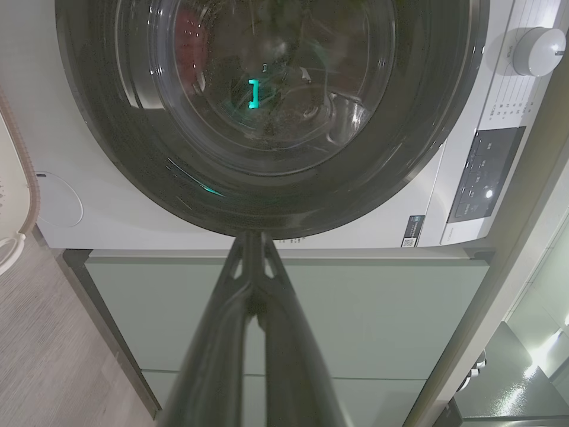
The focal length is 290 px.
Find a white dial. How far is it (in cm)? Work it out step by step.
Location: (540, 48)
Edge pixels: (537, 76), (541, 27)
Apparent size = √((541 - 537)² + (76 - 27)²) = 49 px
True size ≈ 5.4 cm
Depth = focal length · true size / apparent size = 290 · 5.4 / 49 = 32.0 cm
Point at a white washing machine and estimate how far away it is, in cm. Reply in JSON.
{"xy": [100, 215], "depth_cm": 50.4}
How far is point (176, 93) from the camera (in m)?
0.408
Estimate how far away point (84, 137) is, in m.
0.428
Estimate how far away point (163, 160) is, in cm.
40.2
